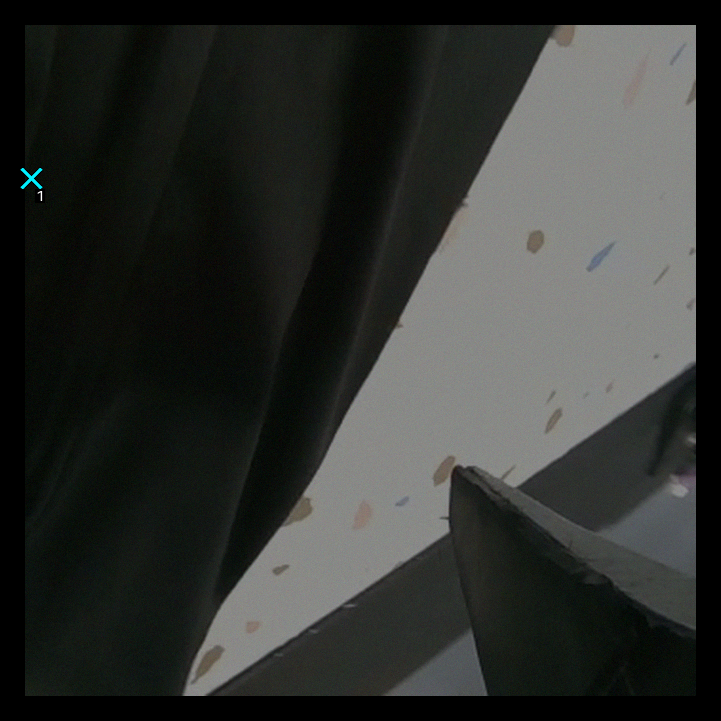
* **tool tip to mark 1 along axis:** 0.017 metres.
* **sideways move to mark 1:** 0.029 metres to the left.
